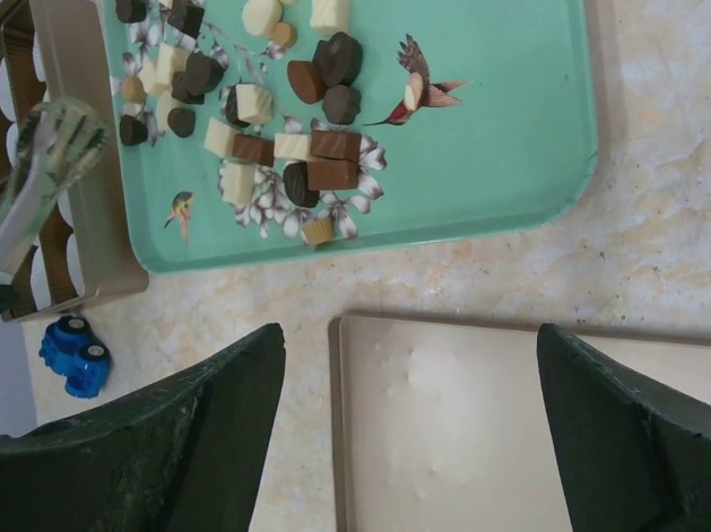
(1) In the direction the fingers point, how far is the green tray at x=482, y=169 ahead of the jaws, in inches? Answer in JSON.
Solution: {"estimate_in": 6.5}
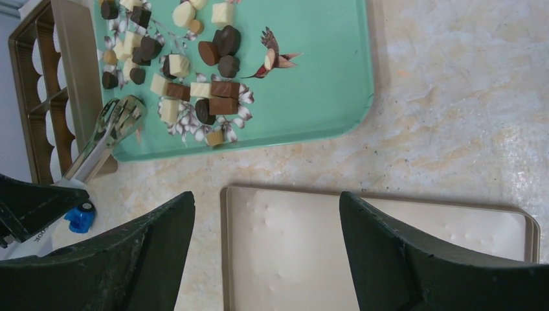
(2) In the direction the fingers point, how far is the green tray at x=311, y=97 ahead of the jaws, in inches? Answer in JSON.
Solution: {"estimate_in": 6.7}
